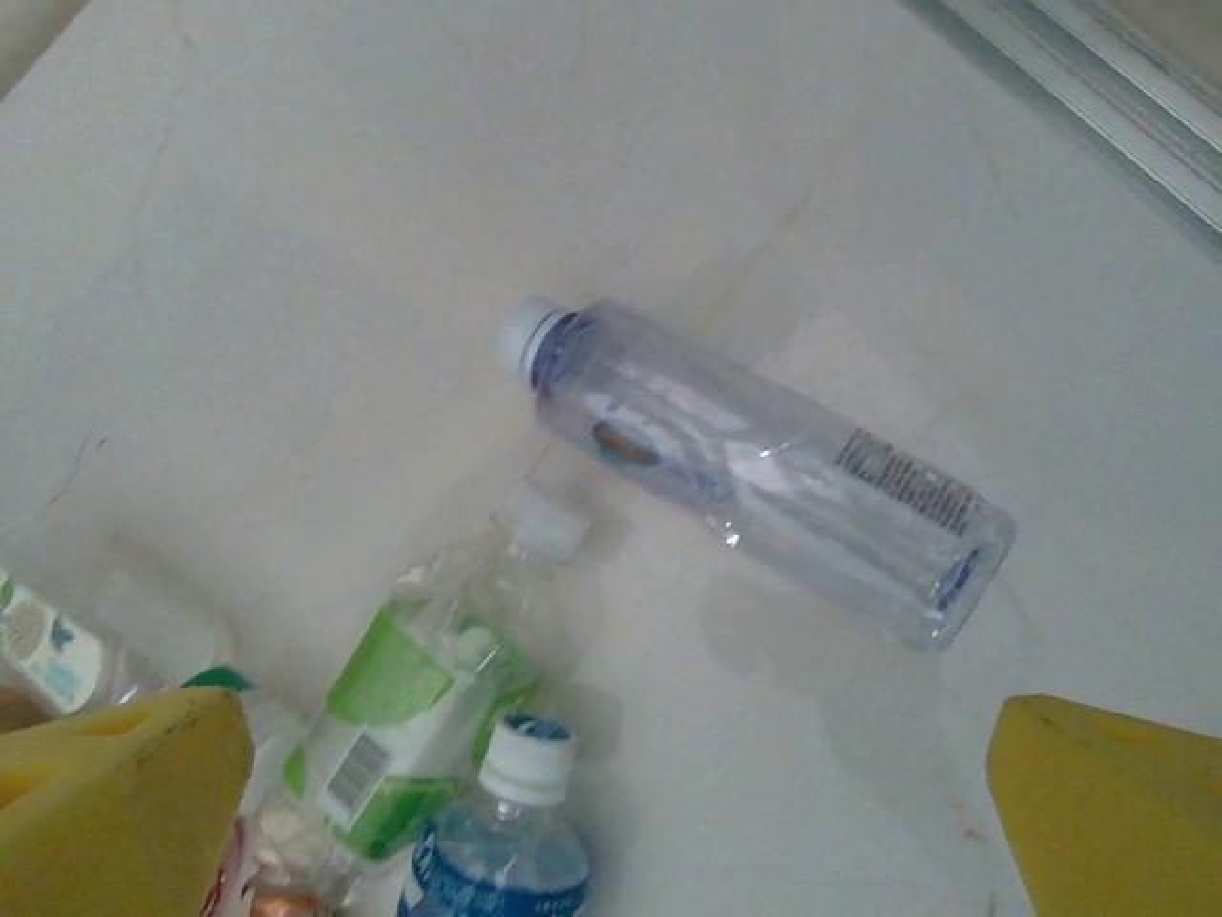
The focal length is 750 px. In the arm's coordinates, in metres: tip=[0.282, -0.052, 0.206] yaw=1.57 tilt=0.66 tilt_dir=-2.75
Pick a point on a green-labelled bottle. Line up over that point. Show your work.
Green-labelled bottle: pixel (411, 709)
Going straight down, the gripper lands at: (765, 620)
Error right in the image: about -0.112 m
Error up in the image: about -0.029 m
Image right, in the arm's axes = (cos(yaw), sin(yaw)) = (cos(1.57), sin(1.57)) = (0.001, 1.000)
Image up, in the arm's axes = (-sin(yaw), cos(yaw)) = (-1.000, 0.001)
Move = error right * image right + error up * image up = -0.112 * (0.001, 1.000) + (-0.029) * (-1.000, 0.001) = (0.029, -0.112) m
Goal = tip + move = (0.282, -0.052) + (0.029, -0.112) = (0.311, -0.164) m
Distance to move = sqrt(0.029^2 + (-0.112)^2) = 0.116 m
Lined up before moving (within 0.02 m)? 0.116 >= 0.02, so no
